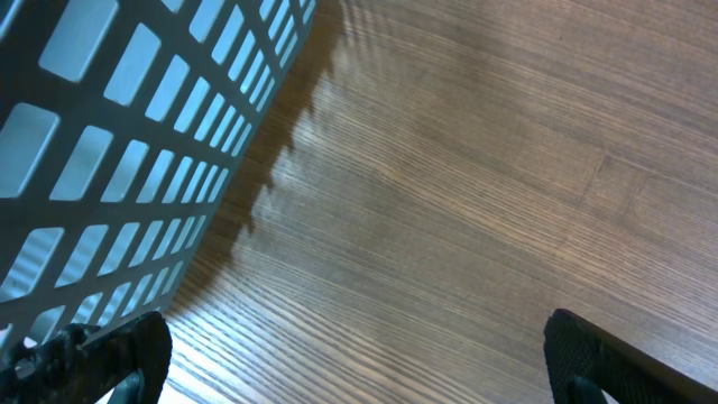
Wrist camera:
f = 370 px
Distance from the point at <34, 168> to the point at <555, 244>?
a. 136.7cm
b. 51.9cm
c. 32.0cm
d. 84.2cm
c
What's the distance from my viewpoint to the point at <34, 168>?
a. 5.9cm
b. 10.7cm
b
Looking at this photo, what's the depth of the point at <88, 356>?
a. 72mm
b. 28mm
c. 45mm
a
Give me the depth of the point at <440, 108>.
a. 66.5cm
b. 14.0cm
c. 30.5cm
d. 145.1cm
c
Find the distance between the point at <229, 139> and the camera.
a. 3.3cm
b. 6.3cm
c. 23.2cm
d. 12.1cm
c
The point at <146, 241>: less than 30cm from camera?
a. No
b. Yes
b
